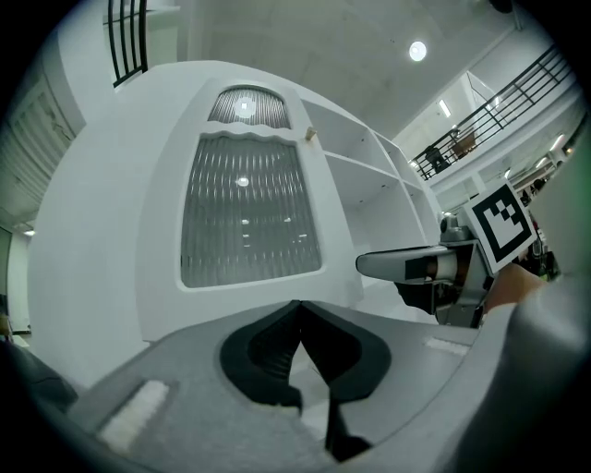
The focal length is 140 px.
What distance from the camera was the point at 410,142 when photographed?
11.069 ft

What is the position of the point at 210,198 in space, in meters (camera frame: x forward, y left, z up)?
(0.165, 0.115, 0.048)

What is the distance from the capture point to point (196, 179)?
0.533 ft

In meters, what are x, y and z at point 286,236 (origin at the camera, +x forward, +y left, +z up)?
(0.186, 0.014, -0.004)

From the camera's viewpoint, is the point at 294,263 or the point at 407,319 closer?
the point at 294,263

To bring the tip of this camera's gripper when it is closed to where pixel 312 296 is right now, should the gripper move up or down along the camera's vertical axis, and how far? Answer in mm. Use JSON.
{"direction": "down", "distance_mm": 24}

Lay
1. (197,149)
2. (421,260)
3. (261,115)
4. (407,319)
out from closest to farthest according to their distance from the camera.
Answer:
1. (421,260)
2. (197,149)
3. (261,115)
4. (407,319)

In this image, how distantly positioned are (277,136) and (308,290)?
0.874 feet

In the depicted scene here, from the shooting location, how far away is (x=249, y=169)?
0.651ft

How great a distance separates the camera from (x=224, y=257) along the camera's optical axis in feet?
0.499

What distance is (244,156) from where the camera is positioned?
0.202m

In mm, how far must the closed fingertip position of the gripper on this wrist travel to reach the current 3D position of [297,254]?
78

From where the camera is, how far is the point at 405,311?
553 millimetres

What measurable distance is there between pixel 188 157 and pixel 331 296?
0.284m

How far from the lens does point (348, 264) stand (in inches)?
7.71

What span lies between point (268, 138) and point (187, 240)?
216 millimetres

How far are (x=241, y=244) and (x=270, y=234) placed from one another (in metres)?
0.039

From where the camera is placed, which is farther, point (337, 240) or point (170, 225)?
point (337, 240)

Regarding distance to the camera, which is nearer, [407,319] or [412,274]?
[412,274]

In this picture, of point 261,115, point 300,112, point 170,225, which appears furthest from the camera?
point 300,112

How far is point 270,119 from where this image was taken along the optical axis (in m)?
0.249

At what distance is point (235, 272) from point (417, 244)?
1.813 feet

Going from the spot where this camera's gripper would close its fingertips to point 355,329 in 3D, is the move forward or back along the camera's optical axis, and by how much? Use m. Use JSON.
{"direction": "back", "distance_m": 0.048}

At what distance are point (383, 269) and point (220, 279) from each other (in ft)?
0.581

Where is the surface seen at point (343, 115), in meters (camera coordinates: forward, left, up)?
(0.466, -0.194, 0.497)

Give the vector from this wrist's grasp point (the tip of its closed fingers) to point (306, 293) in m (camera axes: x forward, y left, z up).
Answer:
(0.053, -0.003, -0.019)

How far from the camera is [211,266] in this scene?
14.3 centimetres
